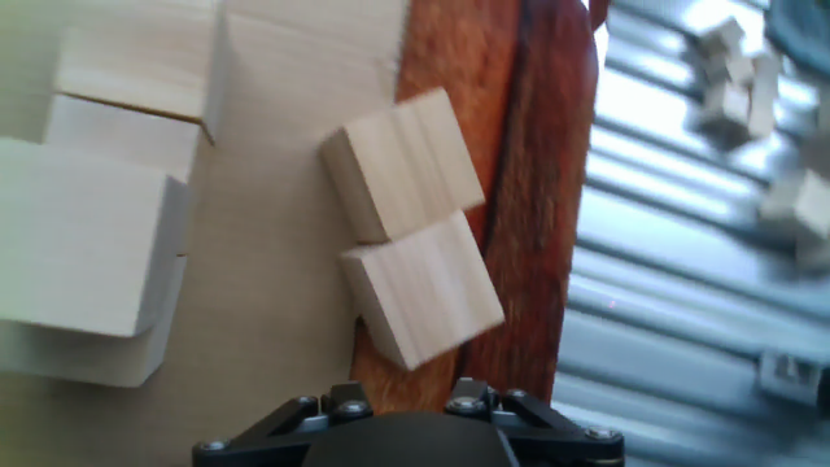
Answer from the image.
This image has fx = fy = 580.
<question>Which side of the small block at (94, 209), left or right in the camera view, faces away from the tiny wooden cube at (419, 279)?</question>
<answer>left</answer>
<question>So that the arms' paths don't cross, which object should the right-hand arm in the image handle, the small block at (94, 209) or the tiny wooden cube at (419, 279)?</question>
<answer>the tiny wooden cube</answer>
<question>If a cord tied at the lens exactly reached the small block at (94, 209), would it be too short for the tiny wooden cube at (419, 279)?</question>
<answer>yes</answer>
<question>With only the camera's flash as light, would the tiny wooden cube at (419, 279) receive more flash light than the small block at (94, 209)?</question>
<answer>no</answer>
